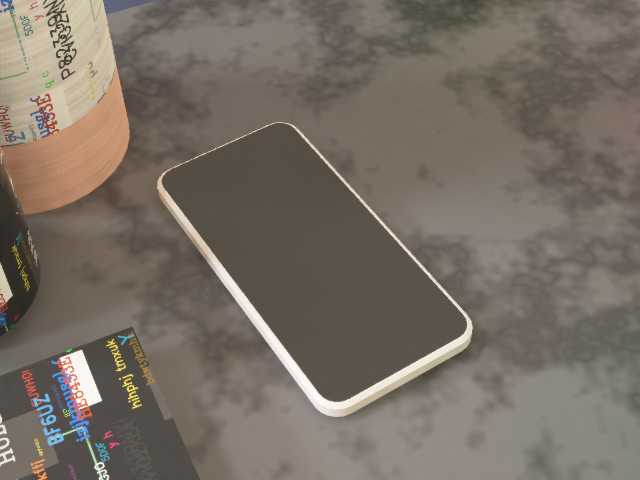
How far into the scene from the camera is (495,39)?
0.54m

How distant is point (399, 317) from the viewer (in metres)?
0.42

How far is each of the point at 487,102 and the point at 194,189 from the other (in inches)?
5.59

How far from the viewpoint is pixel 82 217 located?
465 millimetres

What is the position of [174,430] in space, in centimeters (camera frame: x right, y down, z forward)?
(-4.9, 6.5, 37.5)

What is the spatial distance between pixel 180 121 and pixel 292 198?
7.7 cm

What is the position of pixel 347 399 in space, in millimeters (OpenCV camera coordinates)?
(10, 57, 394)

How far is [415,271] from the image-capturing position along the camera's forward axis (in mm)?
431

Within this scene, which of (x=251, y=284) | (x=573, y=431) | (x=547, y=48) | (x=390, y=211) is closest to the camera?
(x=573, y=431)

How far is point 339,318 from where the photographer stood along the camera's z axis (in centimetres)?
41.7

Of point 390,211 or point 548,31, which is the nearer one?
point 390,211

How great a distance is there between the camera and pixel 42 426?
0.38 metres

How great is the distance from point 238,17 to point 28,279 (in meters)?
0.19

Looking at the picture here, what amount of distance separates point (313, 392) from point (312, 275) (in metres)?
0.05

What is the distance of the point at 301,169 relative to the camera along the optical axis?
0.47 m

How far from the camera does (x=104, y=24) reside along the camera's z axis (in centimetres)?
44.7

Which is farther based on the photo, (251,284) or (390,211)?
(390,211)
